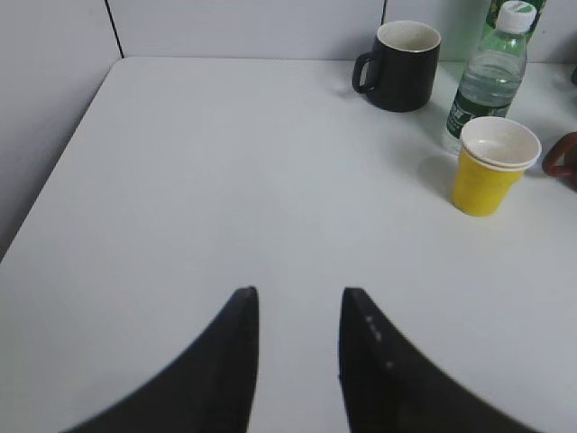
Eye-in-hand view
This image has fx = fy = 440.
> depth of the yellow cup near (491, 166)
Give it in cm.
41.6
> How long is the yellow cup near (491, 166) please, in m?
0.099
